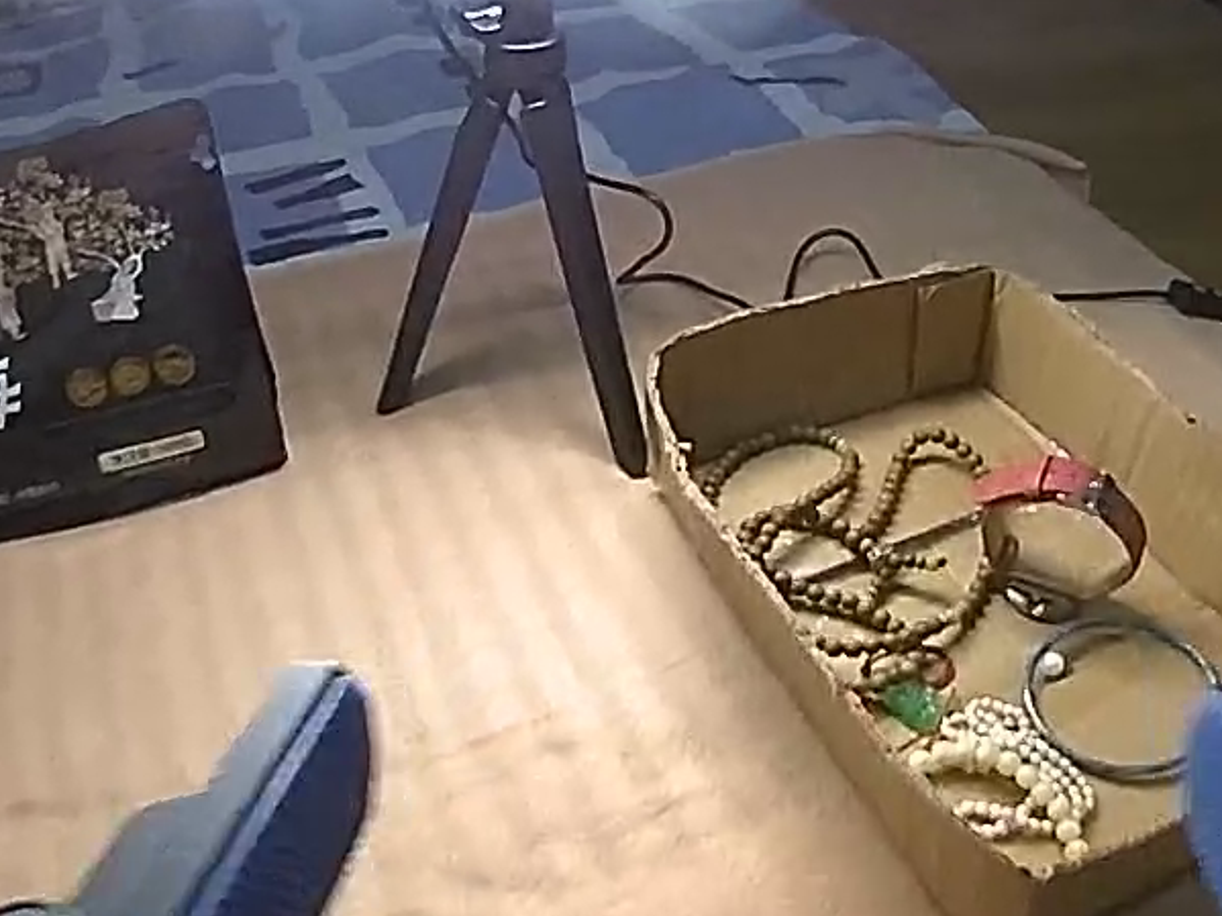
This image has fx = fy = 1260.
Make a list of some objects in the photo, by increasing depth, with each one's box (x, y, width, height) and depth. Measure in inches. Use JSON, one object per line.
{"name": "white bead bracelet", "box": [908, 698, 190, 157], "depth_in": 15.1}
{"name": "red strap watch", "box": [973, 451, 176, 171], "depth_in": 16.5}
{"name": "brown bead necklace", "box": [694, 426, 306, 264], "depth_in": 17.4}

